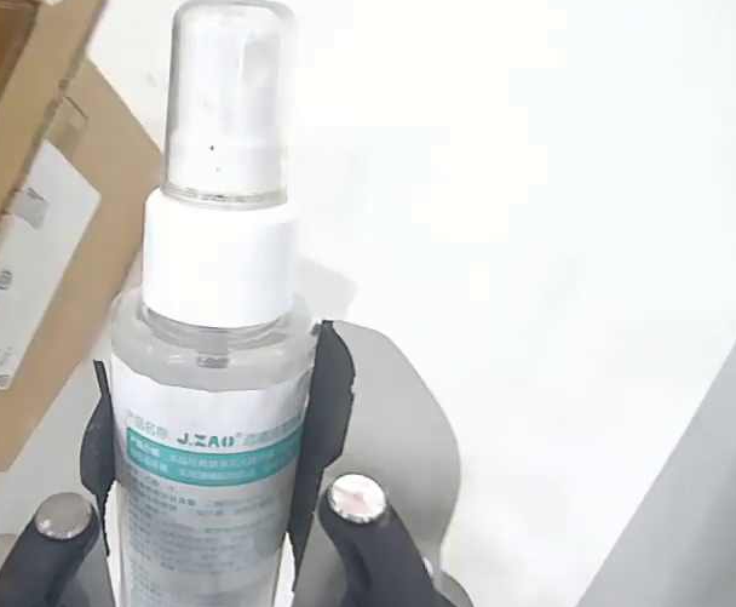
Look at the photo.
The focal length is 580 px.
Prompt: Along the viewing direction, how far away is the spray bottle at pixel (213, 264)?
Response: 8.9 centimetres

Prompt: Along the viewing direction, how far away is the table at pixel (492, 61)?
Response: 40.4 centimetres

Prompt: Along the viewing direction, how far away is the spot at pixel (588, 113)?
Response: 39.0 centimetres

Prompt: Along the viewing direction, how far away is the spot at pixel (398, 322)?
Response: 36.3 centimetres

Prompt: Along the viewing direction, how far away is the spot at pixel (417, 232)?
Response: 37.8 centimetres

